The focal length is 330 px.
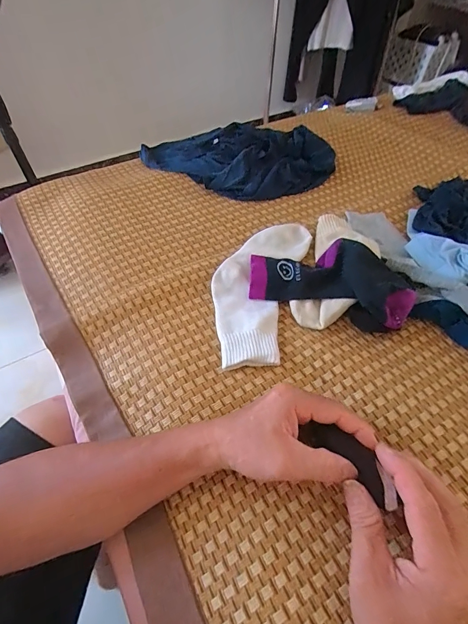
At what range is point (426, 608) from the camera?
220 millimetres

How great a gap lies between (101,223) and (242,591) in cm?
54.6

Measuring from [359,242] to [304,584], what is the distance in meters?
0.40

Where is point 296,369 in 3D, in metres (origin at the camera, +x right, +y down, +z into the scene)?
(0.077, 0.071, 0.412)

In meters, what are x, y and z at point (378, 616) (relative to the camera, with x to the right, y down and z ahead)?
(0.100, 0.210, 0.231)

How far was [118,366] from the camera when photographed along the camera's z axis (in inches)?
16.71

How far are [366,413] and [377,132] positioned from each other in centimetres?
67.3

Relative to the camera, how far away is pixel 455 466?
1.108ft

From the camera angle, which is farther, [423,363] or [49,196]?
[49,196]

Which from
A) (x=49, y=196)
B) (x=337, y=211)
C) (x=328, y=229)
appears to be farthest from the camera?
(x=49, y=196)

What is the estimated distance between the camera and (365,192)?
64.0 cm

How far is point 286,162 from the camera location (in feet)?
2.10

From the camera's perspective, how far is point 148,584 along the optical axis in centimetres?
30.4

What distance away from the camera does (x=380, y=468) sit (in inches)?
11.30

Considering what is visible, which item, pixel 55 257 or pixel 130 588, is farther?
pixel 55 257

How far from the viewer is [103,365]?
43.1 centimetres

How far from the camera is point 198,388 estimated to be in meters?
0.40

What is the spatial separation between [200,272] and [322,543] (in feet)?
1.18

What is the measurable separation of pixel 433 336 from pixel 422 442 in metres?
0.15

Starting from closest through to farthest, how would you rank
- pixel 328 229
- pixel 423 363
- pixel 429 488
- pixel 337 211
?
pixel 429 488 → pixel 423 363 → pixel 328 229 → pixel 337 211

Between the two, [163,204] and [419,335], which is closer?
[419,335]

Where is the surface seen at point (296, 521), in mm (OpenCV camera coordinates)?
(59, 199, 317)

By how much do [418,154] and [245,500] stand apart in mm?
743
